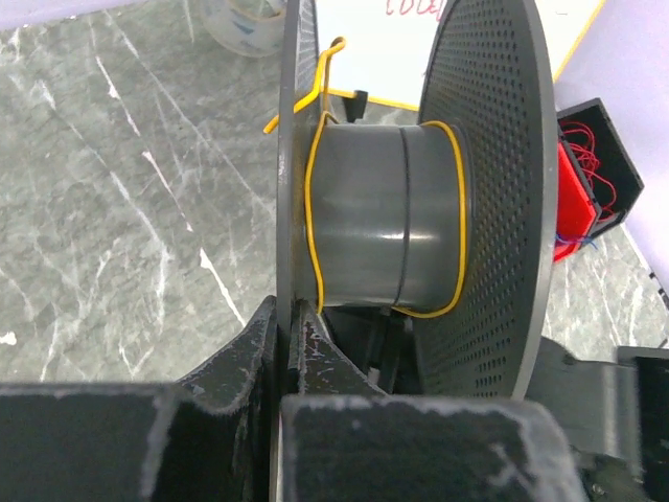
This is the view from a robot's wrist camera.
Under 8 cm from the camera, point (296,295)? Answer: No.
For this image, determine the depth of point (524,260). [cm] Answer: 12.6 cm.
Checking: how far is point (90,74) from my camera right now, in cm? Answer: 43.7 cm.
